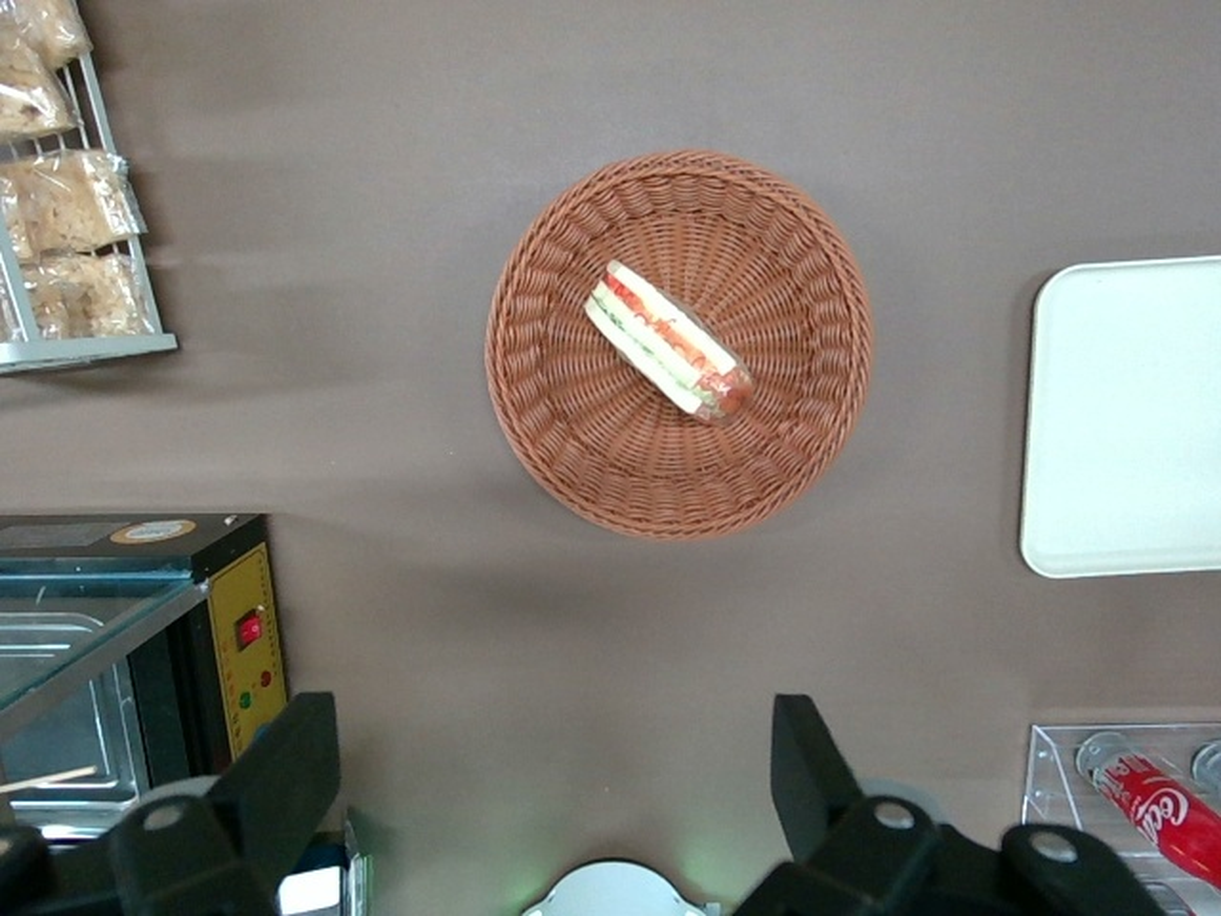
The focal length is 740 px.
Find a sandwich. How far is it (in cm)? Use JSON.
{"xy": [661, 342], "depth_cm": 51.7}
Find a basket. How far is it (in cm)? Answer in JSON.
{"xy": [544, 411], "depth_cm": 60.5}
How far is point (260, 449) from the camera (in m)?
0.646
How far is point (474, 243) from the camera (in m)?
0.603
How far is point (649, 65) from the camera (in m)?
0.569
